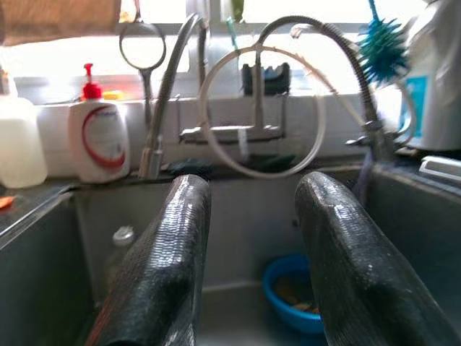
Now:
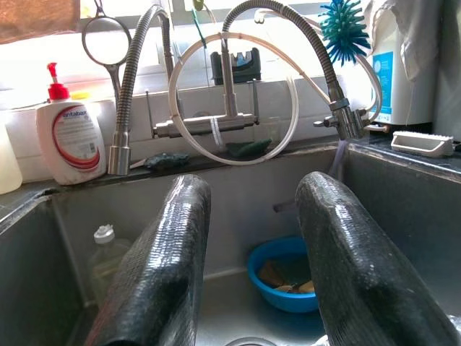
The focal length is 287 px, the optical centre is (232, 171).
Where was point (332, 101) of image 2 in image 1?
[366, 121]
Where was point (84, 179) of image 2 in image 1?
[108, 179]
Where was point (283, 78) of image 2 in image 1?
[312, 94]
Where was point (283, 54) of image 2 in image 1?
[316, 70]
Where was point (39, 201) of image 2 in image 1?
[63, 197]
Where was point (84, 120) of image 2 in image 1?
[113, 121]
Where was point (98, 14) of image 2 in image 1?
[136, 19]
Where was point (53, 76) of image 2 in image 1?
[88, 76]
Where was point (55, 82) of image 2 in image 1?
[89, 82]
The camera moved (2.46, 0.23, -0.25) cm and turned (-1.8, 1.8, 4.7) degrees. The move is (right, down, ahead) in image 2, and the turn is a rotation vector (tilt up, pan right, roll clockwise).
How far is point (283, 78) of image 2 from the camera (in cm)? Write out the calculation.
In image 1: (312, 94)
Lens distortion: small
Corrected for the turn = (312, 94) rotated by (1.8, -1.8, -4.7) degrees = (296, 79)
Parallax in x = 296 − 283 = 13 px
Pixels from centre = 296 − 232 = 64 px
Depth = (focal length × move right − pixels from centre × move ahead) / parallax = (287 × 2.46 − 64 × (-0.25)) / 13 = (706.02 − (-16)) / 13 = 722.02 / 13 = 55.5 cm
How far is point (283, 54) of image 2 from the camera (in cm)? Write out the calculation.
In image 1: (316, 70)
Lens distortion: small
Corrected for the turn = (316, 70) rotated by (1.8, -1.8, -4.7) degrees = (298, 54)
Parallax in x = 298 − 283 = 15 px
Pixels from centre = 298 − 232 = 66 px
Depth = (focal length × move right − pixels from centre × move ahead) / parallax = (287 × 2.46 − 66 × (-0.25)) / 15 = (706.02 − (-16.5)) / 15 = 722.52 / 15 = 48.2 cm
